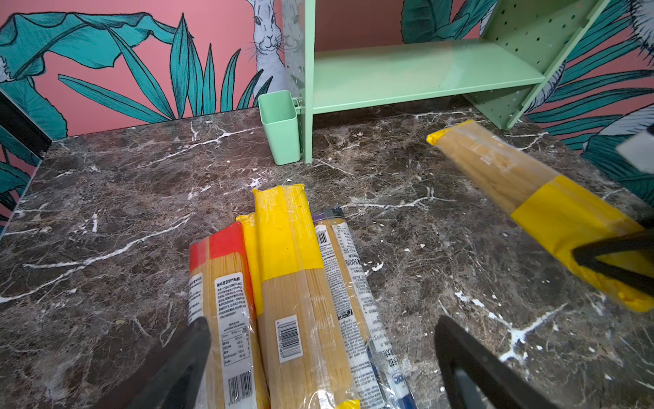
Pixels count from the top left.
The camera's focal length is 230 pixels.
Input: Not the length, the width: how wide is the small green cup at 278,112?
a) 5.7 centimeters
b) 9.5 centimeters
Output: a
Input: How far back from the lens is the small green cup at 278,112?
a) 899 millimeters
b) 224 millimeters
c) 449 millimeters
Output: c
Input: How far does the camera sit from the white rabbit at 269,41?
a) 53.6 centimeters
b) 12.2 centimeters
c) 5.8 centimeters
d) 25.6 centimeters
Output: a
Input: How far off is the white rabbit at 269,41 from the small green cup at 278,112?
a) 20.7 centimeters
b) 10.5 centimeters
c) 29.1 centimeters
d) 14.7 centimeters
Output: a
